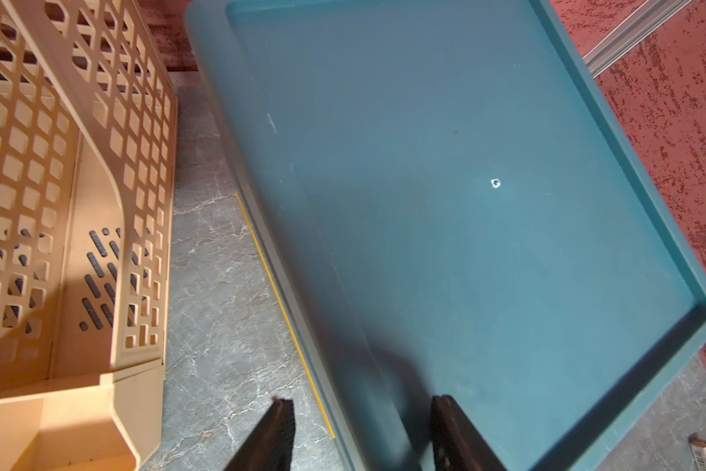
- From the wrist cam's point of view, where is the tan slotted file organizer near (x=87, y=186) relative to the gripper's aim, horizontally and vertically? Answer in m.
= 0.261 left / 0.008 up
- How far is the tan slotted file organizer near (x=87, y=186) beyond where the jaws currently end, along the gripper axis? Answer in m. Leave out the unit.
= 0.210
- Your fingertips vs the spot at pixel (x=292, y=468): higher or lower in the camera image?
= higher
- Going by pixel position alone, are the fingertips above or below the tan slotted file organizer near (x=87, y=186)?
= below
